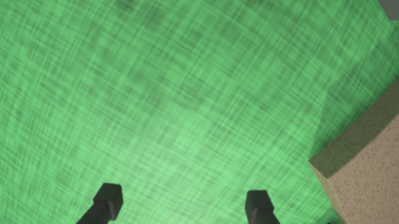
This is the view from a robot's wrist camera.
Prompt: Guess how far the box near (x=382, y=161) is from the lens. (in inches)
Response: 5.5

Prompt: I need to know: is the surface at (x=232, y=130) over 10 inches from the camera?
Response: no

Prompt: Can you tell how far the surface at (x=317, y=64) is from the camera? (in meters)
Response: 0.151

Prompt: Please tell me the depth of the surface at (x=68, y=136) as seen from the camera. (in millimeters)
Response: 154

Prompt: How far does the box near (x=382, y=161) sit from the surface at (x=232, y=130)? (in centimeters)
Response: 11.7

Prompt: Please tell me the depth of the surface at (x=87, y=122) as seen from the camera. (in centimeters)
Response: 15.3

